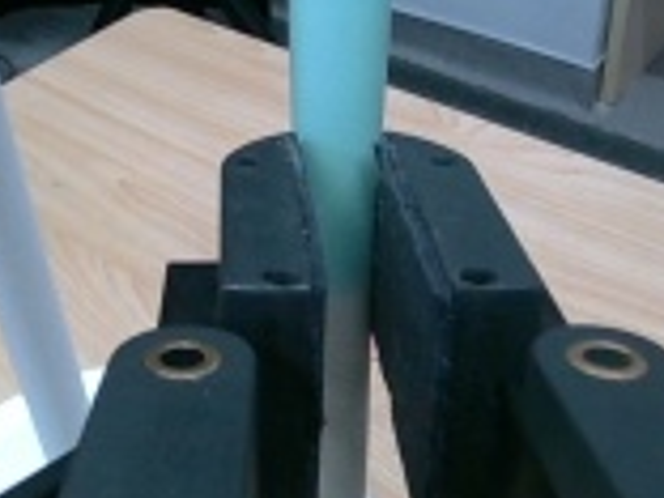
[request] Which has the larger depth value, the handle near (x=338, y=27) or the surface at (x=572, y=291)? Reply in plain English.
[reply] The surface at (x=572, y=291) is farther.
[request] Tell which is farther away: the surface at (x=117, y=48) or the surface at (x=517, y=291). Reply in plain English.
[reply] My answer is the surface at (x=117, y=48).
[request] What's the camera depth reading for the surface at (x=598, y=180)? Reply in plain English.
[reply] That's 21.6 inches.
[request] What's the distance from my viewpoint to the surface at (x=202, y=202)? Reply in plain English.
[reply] 21.5 inches from the camera.
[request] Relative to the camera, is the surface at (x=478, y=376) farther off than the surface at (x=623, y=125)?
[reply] No
